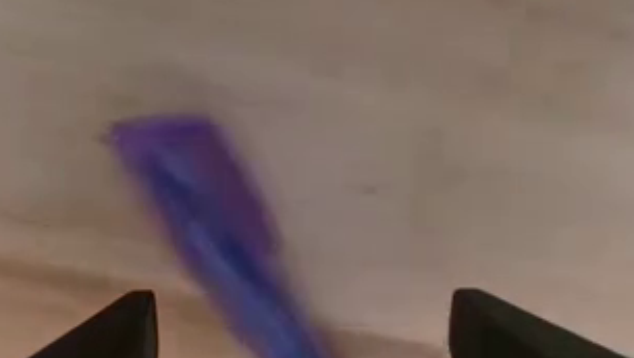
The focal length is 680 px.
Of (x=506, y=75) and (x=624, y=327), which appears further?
(x=624, y=327)

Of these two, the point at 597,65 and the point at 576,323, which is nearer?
the point at 597,65

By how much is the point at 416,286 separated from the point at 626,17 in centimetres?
5.5

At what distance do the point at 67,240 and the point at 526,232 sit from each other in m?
0.079

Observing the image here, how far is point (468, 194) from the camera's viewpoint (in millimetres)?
114

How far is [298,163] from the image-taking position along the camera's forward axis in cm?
10.9

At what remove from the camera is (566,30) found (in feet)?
0.329

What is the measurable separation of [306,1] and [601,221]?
0.211 feet

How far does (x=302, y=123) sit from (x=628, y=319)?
7.6 centimetres

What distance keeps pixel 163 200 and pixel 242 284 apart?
0.81 inches

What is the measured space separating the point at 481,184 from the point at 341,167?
0.076ft

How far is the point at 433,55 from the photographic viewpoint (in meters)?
0.101

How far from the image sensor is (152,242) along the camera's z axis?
11.5 cm

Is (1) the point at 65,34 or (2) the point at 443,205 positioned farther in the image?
(2) the point at 443,205

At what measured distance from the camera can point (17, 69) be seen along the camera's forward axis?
96 mm

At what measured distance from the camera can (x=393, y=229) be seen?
117 millimetres

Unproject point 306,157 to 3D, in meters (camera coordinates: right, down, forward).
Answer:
(-0.002, -0.003, 0.108)

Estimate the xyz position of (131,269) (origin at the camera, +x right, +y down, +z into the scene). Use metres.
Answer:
(-0.033, 0.016, 0.117)

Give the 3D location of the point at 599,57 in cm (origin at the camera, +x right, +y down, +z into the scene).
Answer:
(4.1, -1.8, 10.3)

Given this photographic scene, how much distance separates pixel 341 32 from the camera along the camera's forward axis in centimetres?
9.8

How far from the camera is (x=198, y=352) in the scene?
13.0 cm
